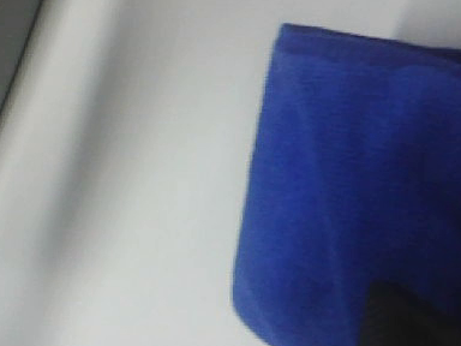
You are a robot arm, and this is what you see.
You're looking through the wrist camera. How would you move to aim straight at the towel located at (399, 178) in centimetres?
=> right by 5.3, up by 2.3
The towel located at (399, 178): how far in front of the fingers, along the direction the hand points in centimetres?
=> 2.0
